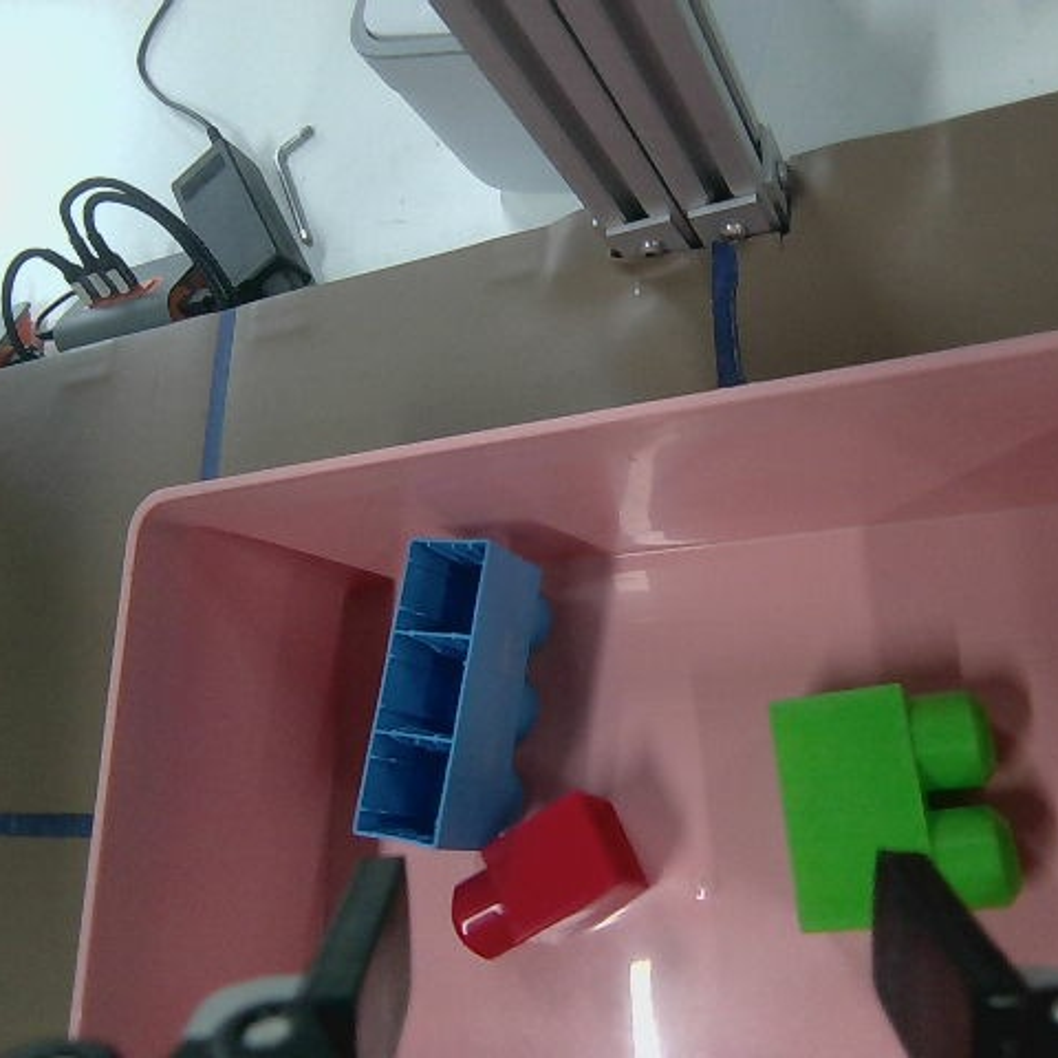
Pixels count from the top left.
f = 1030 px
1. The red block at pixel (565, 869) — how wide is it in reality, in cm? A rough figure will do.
3 centimeters.
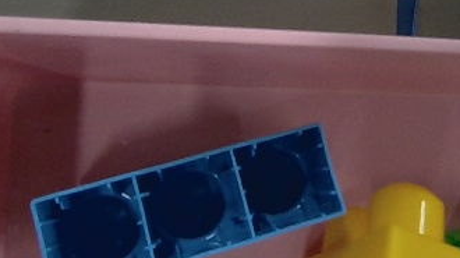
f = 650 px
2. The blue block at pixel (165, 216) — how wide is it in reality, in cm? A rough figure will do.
3 centimeters.
